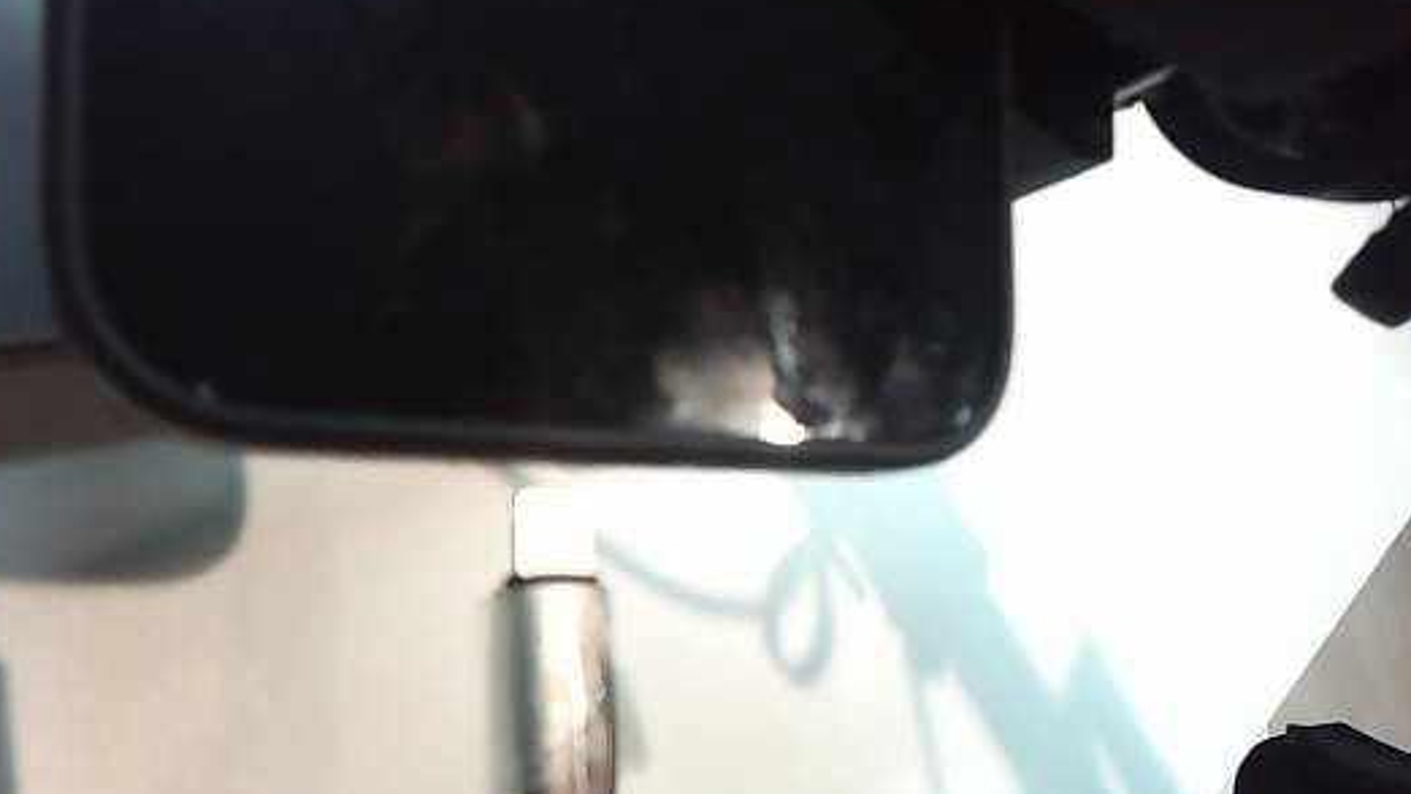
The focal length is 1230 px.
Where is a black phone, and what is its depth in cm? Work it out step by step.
Pixel: (469, 144)
Opposite edges: (50, 150), (1000, 150)
Size in pixels = 1000 - 50 = 950 px
Physical size ≈ 7.8 cm
Depth = focal length · physical size / size in pixels = 1230 · 7.8 / 950 = 10.1 cm
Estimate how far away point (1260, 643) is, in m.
0.482
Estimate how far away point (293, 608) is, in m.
0.176
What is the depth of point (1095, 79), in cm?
14.4
